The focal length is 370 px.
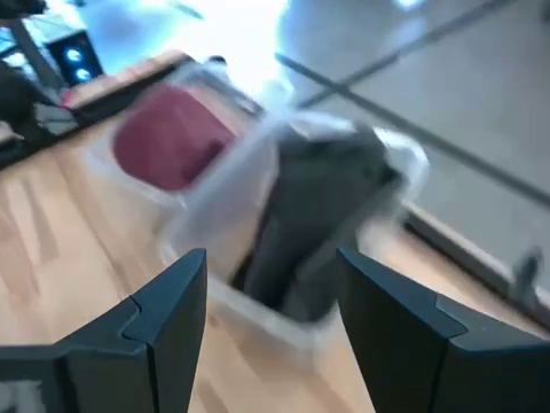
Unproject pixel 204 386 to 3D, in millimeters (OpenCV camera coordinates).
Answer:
(-78, 199, 406)

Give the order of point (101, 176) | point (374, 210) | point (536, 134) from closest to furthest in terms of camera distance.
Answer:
point (374, 210)
point (101, 176)
point (536, 134)

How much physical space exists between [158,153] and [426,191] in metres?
1.628

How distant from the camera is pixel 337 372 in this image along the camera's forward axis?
40.9 centimetres

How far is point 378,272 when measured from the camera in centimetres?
8.8

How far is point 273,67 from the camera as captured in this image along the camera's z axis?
2.710 metres

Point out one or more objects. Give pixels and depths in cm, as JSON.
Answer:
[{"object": "maroon hat", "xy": [174, 137], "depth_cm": 48.9}, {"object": "black hat", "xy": [319, 218], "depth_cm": 33.6}]

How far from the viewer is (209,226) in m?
0.401

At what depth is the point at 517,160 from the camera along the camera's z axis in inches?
76.66

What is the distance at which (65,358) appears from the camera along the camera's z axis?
3.6 cm

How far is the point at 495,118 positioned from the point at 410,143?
2091mm

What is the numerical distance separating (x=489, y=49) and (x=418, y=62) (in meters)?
0.483

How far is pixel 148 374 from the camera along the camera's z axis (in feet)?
0.190

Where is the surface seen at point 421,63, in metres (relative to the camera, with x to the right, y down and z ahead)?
(0.976, -0.960, 2.587)

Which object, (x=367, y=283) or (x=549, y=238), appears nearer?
(x=367, y=283)

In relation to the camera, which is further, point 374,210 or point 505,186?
point 505,186

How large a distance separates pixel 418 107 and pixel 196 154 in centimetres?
207.4

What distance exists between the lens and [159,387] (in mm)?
63
